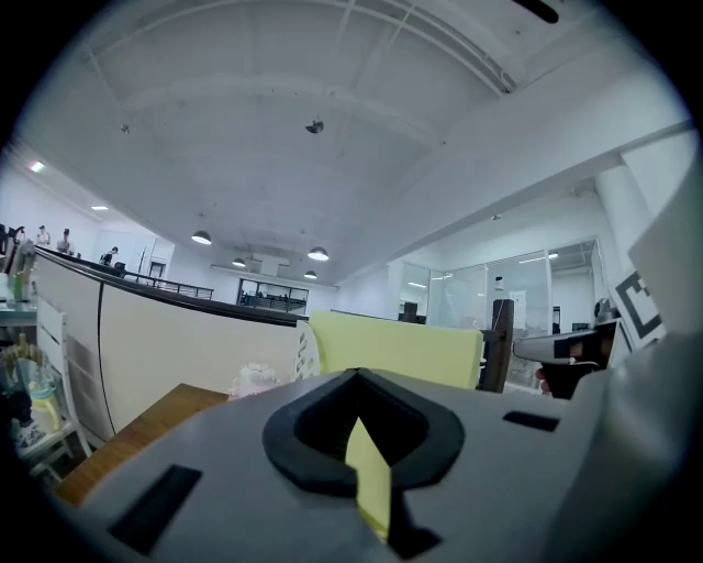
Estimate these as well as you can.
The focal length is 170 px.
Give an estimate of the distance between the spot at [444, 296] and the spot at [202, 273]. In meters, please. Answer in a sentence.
The spot at [444, 296] and the spot at [202, 273] sit about 7.87 m from each other.
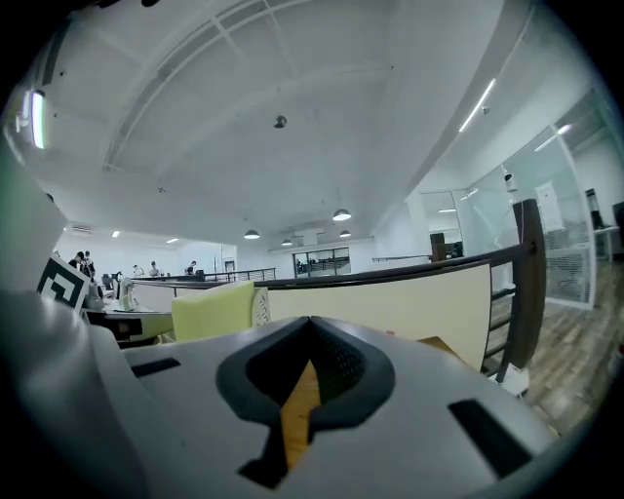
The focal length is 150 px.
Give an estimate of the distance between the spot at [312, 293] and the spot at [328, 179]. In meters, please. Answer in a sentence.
The spot at [312, 293] and the spot at [328, 179] sit about 3.81 m from each other.
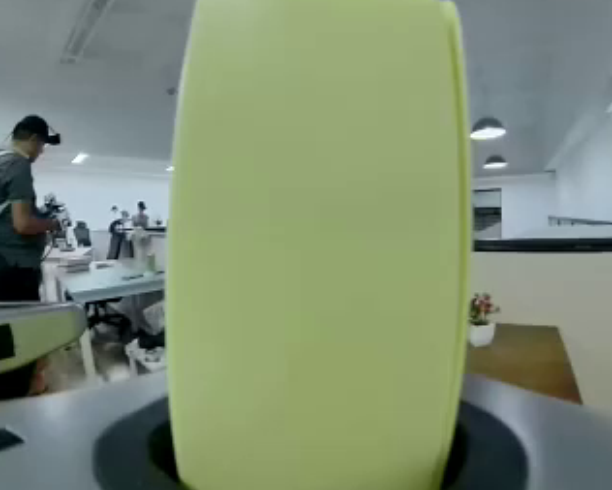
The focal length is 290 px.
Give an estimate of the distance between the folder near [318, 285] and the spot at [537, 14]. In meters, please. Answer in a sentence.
The folder near [318, 285] and the spot at [537, 14] sit about 4.13 m from each other.
